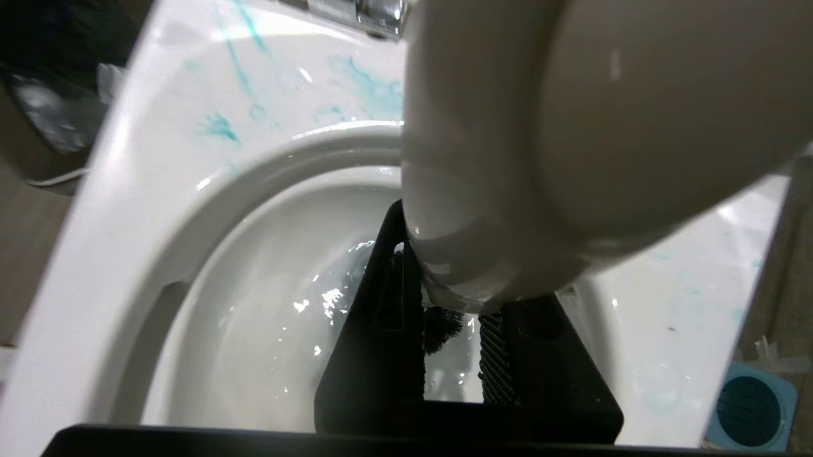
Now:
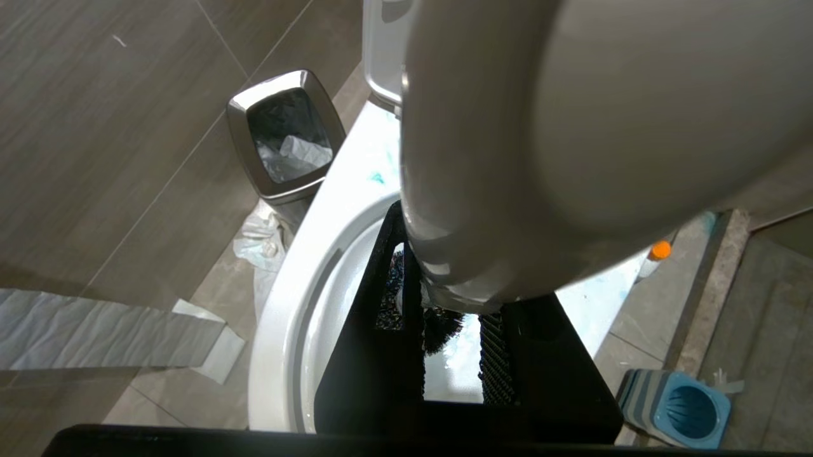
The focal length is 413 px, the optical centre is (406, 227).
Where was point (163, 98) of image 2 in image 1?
out of view
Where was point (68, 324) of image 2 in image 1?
out of view
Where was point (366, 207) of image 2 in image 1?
[206, 198]
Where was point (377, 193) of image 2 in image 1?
[226, 158]
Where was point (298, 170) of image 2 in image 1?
hidden
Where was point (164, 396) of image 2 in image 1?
out of view
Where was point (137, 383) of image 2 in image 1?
out of view
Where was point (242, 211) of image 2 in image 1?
[71, 195]
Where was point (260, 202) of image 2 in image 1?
hidden
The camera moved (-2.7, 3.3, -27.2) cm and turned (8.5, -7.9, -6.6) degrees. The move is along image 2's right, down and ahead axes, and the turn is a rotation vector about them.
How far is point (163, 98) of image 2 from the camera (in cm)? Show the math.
Same point in image 1: out of view, so can't triangulate
Estimated depth ≈ 61.0 cm
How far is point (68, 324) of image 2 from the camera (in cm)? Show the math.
Same point in image 1: out of view, so can't triangulate
Estimated depth ≈ 53.0 cm
